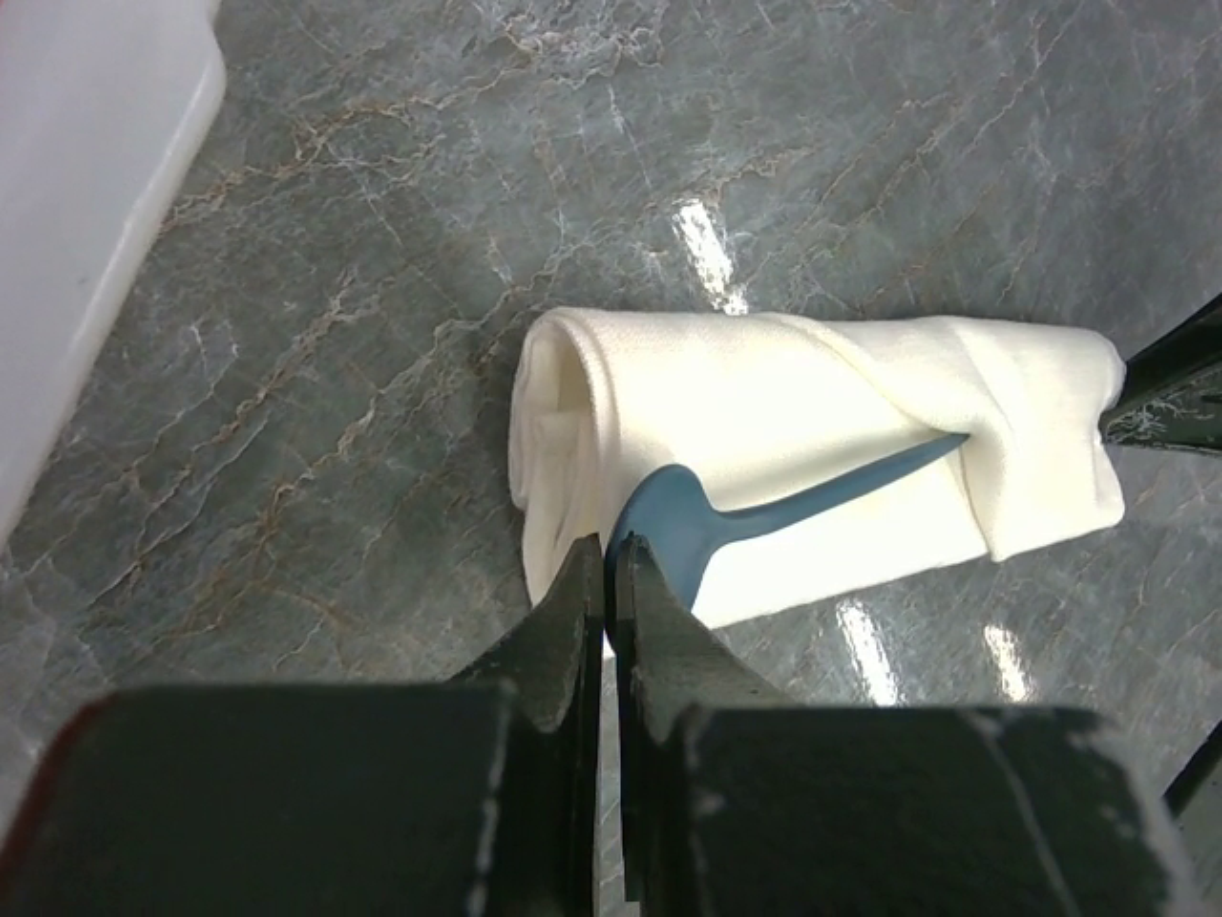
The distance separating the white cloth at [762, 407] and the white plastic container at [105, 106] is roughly 15.3 cm.
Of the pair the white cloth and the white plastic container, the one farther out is the white cloth.
